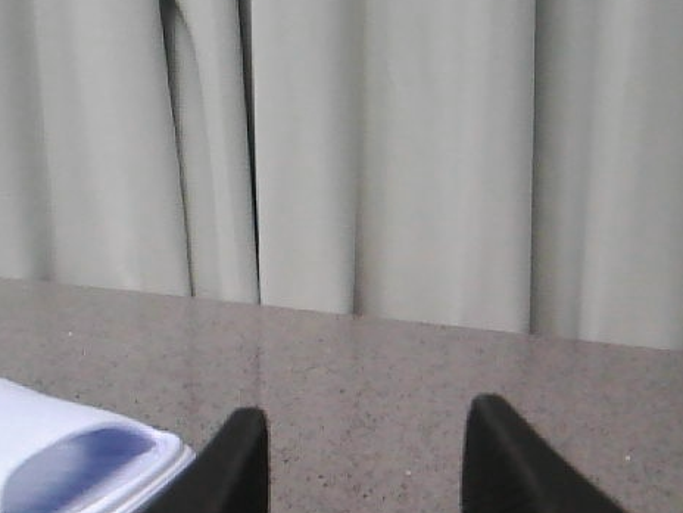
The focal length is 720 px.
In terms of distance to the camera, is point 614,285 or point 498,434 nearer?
point 498,434

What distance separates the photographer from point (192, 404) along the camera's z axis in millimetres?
513

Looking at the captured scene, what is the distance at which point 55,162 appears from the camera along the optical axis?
2.550 ft

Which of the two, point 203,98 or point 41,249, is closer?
point 203,98

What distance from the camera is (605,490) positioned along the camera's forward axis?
0.414 metres

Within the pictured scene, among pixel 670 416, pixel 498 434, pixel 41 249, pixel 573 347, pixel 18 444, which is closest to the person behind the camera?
pixel 498 434

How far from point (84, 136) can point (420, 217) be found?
0.354 m

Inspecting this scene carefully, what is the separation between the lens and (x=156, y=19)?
0.692 m

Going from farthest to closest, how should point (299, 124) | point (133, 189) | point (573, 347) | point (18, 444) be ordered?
point (133, 189) → point (299, 124) → point (573, 347) → point (18, 444)

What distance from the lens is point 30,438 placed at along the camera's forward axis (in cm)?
29.0

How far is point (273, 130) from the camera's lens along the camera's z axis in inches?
26.30

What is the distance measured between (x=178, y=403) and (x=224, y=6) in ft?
1.176

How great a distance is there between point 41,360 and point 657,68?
21.45 inches

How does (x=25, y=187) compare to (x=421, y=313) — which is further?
(x=25, y=187)

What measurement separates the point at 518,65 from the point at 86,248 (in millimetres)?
481

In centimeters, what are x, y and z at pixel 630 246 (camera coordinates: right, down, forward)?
(24.8, -0.8, 61.1)

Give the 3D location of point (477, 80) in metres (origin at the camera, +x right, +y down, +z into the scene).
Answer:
(0.116, -0.149, 0.608)

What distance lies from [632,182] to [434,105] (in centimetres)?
18.1

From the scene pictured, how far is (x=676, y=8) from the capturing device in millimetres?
563

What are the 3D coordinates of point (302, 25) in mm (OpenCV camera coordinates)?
(-34, -203, 638)

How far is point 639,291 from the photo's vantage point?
24.40 inches

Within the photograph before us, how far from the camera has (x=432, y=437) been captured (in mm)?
472

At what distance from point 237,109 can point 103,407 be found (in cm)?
30.4
